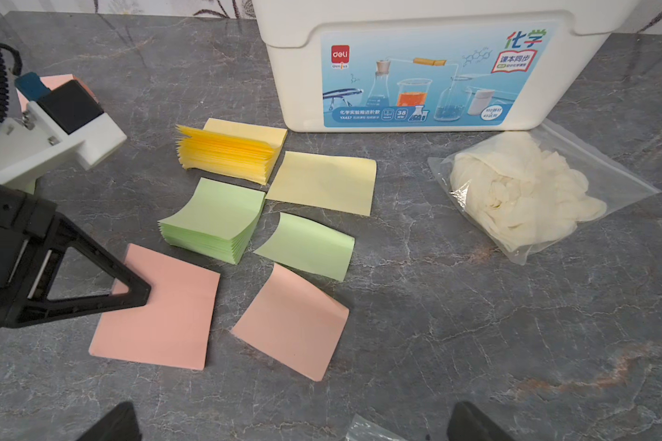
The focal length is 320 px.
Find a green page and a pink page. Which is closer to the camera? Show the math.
Green page: at (304, 245), depth: about 29.7 cm
Pink page: at (157, 333), depth: about 25.9 cm
Compare the depths: 25.9 < 29.7
Closer to the camera: pink page
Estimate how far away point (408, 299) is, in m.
0.264
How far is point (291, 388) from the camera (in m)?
0.241
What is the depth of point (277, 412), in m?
0.233
